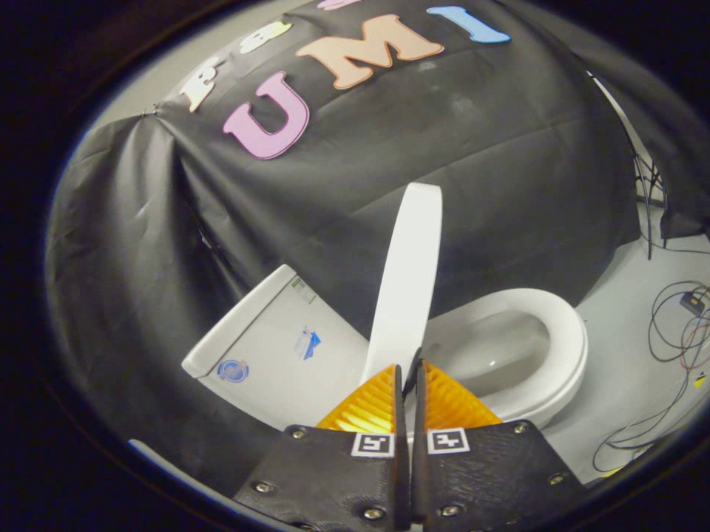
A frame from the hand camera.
Query: Let me know the depth of the tank at pixel (274, 348). Answer in mm.
Result: About 410 mm.
Query: Let me know the depth of the spot at (361, 420). Answer in mm.
Result: About 84 mm.
Query: Let me know the depth of the spot at (292, 364). Answer in mm.
Result: About 418 mm.
Query: Let me know the depth of the spot at (387, 147). Answer in mm.
Result: About 586 mm.
